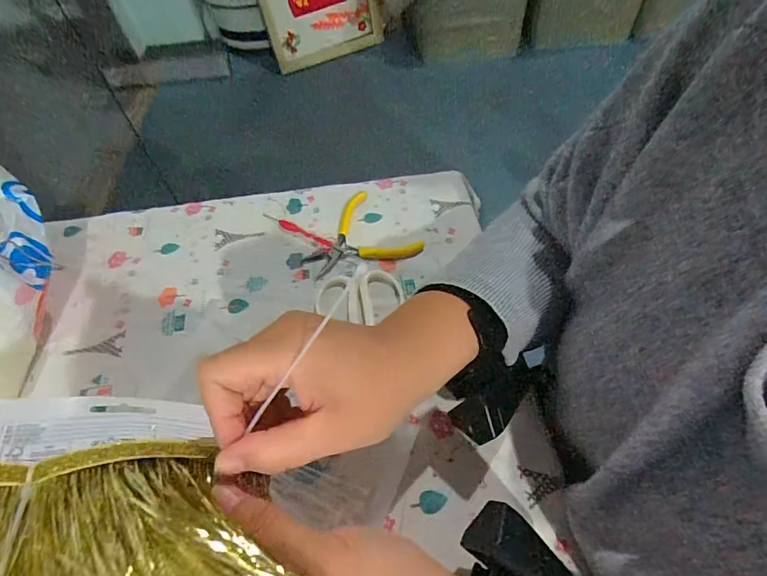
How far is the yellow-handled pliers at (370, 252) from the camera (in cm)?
43.7
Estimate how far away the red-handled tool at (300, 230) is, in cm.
45.0
